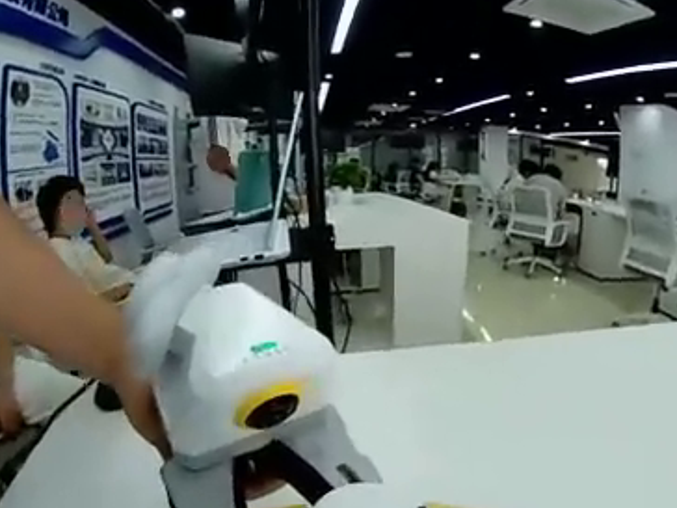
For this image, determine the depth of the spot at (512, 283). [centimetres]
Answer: ~320.7 centimetres
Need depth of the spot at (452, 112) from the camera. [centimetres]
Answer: ~515.0 centimetres
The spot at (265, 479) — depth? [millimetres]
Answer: ~176 millimetres
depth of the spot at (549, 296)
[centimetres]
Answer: ~288.9 centimetres
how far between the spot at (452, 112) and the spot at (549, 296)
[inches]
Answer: ~127.9 inches
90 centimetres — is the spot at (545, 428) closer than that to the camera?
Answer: yes
